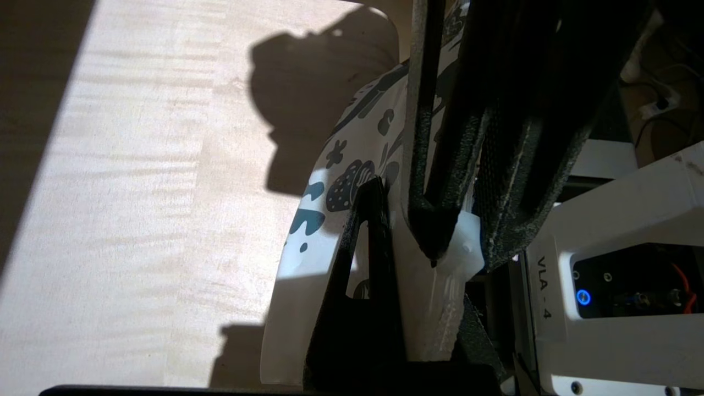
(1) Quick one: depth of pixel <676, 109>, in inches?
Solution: Roughly 52.6 in from the viewpoint.
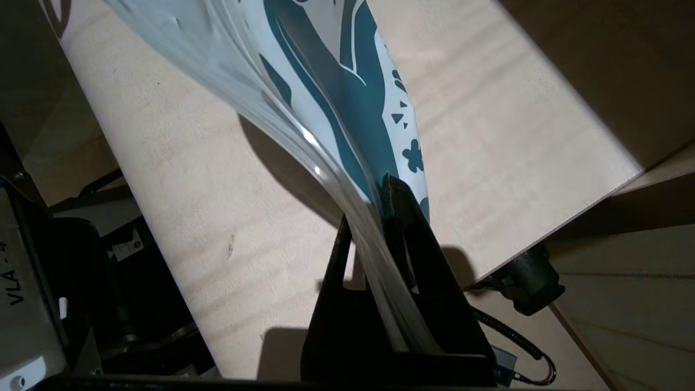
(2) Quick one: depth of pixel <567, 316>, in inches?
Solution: Roughly 32.7 in from the viewpoint.
